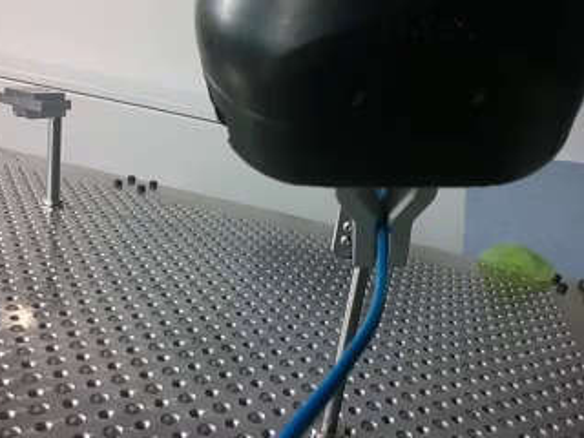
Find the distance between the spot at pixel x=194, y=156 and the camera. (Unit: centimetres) about 119.8 centimetres
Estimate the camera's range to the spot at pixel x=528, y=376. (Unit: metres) about 0.383 metres
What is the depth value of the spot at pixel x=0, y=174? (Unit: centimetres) about 65.9 centimetres
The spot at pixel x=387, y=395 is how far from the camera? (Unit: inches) about 13.2 inches
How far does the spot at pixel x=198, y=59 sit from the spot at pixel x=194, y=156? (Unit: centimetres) about 30.5 centimetres
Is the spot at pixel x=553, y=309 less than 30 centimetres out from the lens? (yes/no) no
